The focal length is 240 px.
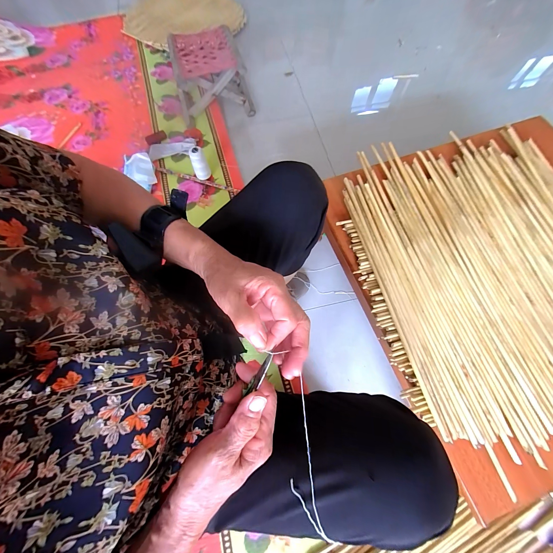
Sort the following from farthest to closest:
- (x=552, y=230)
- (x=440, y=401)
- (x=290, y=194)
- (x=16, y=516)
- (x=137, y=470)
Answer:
(x=552, y=230) → (x=440, y=401) → (x=290, y=194) → (x=137, y=470) → (x=16, y=516)

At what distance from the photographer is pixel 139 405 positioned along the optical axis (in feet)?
0.649

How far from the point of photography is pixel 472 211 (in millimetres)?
551

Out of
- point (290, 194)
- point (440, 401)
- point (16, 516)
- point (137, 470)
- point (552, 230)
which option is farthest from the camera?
point (552, 230)

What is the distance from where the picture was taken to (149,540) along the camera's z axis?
0.684 feet

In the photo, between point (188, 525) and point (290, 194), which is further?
point (290, 194)

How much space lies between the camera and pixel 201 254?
0.271 metres

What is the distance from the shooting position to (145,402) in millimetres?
200

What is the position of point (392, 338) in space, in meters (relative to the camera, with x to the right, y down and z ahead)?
(0.222, 0.118, 0.461)

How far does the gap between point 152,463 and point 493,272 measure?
64.9 centimetres

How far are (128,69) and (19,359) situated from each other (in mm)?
1350

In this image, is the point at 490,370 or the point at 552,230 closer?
the point at 490,370

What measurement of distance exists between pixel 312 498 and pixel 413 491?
90 mm

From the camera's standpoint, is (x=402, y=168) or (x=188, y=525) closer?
(x=188, y=525)

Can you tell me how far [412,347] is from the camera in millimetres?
449

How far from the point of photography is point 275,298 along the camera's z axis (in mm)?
241

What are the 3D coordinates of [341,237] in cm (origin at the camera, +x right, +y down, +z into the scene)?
(14.8, -8.8, 55.2)

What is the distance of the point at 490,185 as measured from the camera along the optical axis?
0.570 meters

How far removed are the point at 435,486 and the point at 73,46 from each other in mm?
1822

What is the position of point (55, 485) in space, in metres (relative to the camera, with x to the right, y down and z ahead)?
(-0.147, 0.139, 0.161)

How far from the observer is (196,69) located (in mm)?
815

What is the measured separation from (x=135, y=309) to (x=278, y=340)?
0.440ft

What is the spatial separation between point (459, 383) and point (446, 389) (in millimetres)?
27
